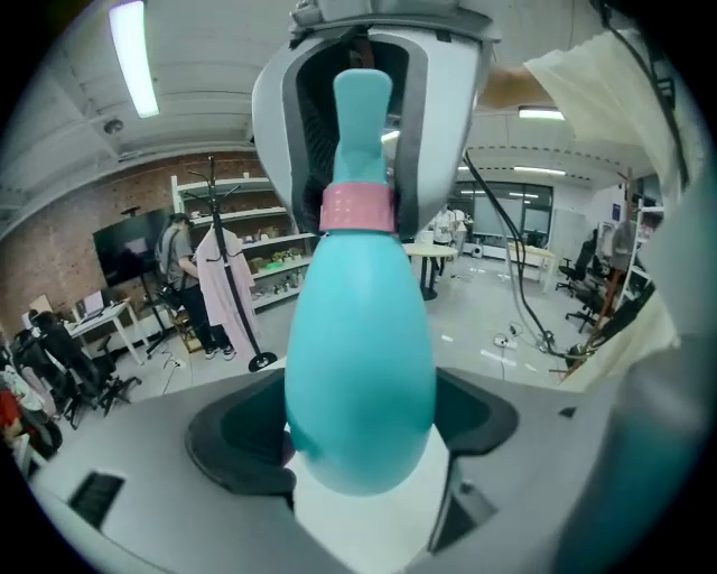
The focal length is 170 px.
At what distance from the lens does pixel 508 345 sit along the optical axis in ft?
4.507

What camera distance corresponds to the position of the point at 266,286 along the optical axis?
8.300ft

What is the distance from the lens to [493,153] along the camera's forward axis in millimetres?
2732

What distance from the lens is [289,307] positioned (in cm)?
249.6

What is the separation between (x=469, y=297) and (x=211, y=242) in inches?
126.83

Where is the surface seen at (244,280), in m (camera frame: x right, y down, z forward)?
(-0.975, -0.053, 1.312)

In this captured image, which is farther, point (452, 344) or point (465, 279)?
point (465, 279)

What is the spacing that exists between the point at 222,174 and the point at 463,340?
3947 mm

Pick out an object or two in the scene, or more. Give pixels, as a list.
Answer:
- pink ring-shaped collar [356,210]

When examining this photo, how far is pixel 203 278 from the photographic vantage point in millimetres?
912

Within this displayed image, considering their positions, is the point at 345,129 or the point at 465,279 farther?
the point at 465,279

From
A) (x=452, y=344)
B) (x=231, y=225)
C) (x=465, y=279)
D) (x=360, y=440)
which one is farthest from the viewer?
(x=465, y=279)

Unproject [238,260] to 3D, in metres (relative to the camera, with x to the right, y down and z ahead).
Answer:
(-0.967, -0.214, 1.203)

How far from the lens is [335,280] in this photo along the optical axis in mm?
56

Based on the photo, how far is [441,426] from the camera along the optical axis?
0.059m

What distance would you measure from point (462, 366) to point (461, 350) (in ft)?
0.693

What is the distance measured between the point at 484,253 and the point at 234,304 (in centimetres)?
621.8

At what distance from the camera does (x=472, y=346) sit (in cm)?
148.7
